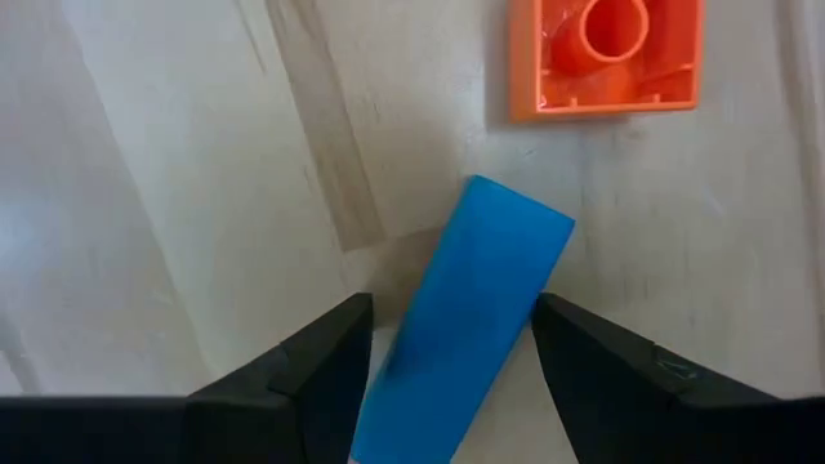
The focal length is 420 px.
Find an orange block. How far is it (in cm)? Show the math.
Location: (606, 53)
Endpoints: (511, 60), (700, 60)
Apparent span = 700 - 511 = 189 px
True span ≈ 3.3 cm
Depth = focal length * true span / apparent span = 420 * 3.3 / 189 = 7.3 cm
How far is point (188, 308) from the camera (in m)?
0.096
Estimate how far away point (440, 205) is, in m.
0.094
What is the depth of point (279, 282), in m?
0.096
